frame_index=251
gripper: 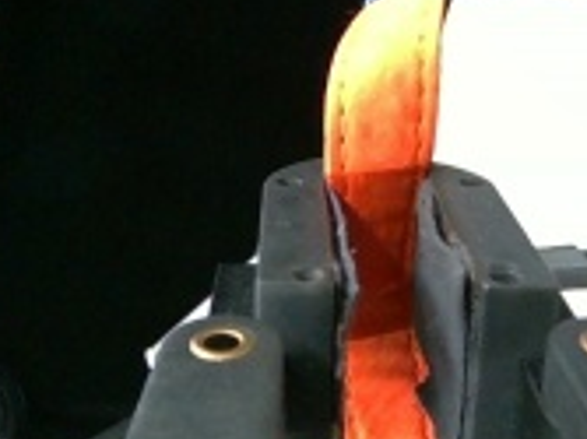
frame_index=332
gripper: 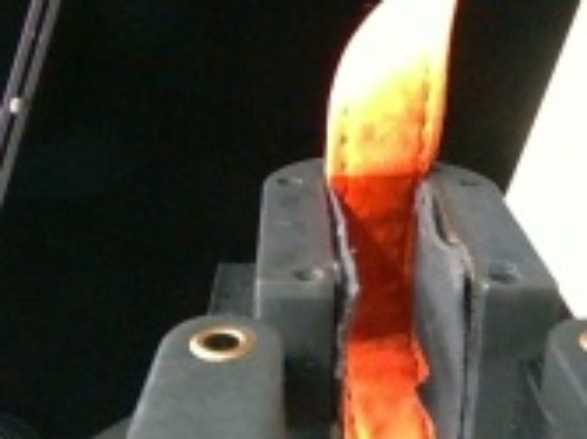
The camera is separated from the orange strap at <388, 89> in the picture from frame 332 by 10.5 centimeters.
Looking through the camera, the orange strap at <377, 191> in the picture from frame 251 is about 11.2 centimeters away.
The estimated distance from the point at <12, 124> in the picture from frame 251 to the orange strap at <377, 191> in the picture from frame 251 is 113.2 centimeters.
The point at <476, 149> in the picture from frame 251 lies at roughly 53.1 centimeters from the camera.
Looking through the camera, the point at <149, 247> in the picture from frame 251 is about 127.6 centimeters away.
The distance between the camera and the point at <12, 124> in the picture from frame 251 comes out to 114.8 centimeters.
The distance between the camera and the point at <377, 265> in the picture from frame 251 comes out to 11.7 centimeters.
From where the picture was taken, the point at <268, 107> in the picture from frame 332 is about 117.9 centimeters away.
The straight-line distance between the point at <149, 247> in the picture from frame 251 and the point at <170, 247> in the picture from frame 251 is 3.5 centimeters.
